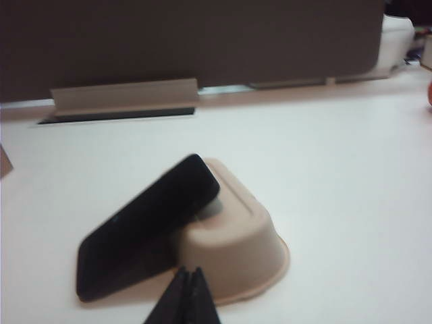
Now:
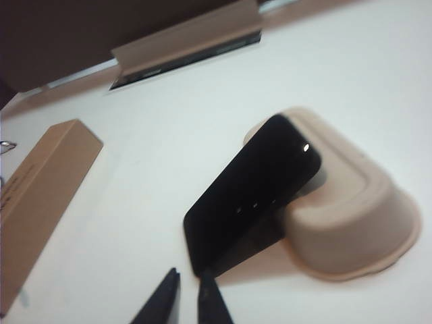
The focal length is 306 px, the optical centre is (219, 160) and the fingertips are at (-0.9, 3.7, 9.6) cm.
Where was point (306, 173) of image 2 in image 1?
[206, 194]
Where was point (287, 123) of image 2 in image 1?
[198, 159]
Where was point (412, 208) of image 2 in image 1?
[283, 250]
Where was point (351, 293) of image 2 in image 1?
[224, 315]
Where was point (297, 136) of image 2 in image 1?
[203, 168]
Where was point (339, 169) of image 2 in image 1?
[233, 204]
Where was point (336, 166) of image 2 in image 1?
[231, 201]
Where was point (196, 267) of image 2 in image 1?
[80, 288]
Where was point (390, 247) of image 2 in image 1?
[262, 276]
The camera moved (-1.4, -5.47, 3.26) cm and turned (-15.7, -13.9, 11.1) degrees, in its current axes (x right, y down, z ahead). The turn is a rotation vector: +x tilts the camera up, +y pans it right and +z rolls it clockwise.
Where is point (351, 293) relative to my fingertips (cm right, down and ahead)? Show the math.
Match in image 1: (224, 315)
Lens distortion: small
With the camera's turn undone = (224, 315) rotated by (15.7, 13.9, -11.1) degrees = (317, 214)
Shift in y = 214 - 293 = -79 px
Pixels from centre = 214 - 160 = 54 px
Depth = (focal length × move down - pixels from centre × move ahead) / shift = (306 × (-5.47) - 54 × 3.26) / (-79) = (-1673.82 - 176.04) / (-79) = -1849.86 / (-79) = 23.4 cm
Right of the camera = (x - centre x) × depth / focal length = (351 - 219) × 23.4 / 306 = 10.1 cm
Down from the camera = (y - centre y) × depth / focal length = (293 - 160) × 23.4 / 306 = 10.2 cm
From the fingertips = (right, down, depth) - fingertips = (10.1, 10.2, 23.4) - (-0.9, 3.7, 9.6) = (11.0, 6.5, 13.8) cm
Between the fingers? no
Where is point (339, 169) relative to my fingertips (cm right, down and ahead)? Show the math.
Match in image 1: (233, 204)
Lens distortion: small
With the camera's turn undone = (233, 204) rotated by (15.7, 13.9, -11.1) degrees = (310, 109)
Shift in y = 109 - 169 = -60 px
Pixels from centre = 109 - 160 = -51 px
Depth = (focal length × move down - pixels from centre × move ahead) / shift = (306 × (-5.47) - (-51) × 3.26) / (-60) = (-1673.82 - (-166.26)) / (-60) = -1507.56 / (-60) = 25.1 cm
Right of the camera = (x - centre x) × depth / focal length = (339 - 219) × 25.1 / 306 = 9.8 cm
Down from the camera = (y - centre y) × depth / focal length = (169 - 160) × 25.1 / 306 = 0.7 cm
From the fingertips = (right, down, depth) - fingertips = (9.8, 0.7, 25.1) - (-0.9, 3.7, 9.6) = (10.7, -3.0, 15.5) cm
Between the fingers? no
